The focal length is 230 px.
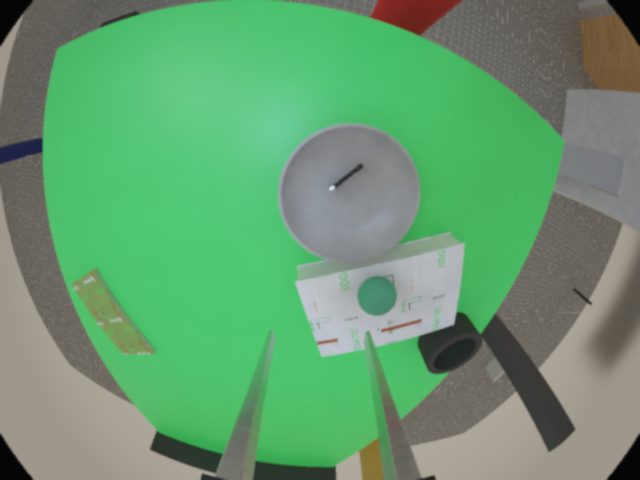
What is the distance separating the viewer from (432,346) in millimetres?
284

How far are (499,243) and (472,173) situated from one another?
11.9 cm

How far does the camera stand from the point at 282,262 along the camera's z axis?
0.263m

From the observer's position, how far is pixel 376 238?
23.9 centimetres

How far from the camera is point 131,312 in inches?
11.89

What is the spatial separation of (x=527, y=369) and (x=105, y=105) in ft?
5.303

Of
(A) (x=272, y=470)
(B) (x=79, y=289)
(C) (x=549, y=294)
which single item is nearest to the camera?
(B) (x=79, y=289)

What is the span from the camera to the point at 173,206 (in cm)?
23.2

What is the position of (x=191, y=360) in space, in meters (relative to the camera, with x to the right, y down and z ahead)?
(-0.240, 0.225, 0.347)

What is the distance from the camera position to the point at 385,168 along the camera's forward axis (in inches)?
8.50

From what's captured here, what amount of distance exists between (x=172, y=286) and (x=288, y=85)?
0.292 metres

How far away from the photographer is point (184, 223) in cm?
24.1

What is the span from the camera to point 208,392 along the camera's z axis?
1.302ft

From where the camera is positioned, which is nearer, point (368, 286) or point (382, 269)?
point (368, 286)

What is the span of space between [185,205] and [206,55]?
0.169 metres

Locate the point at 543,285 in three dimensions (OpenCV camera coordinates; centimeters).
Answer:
(220.0, 44.8, 150.0)

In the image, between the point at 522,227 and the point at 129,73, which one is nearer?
the point at 129,73
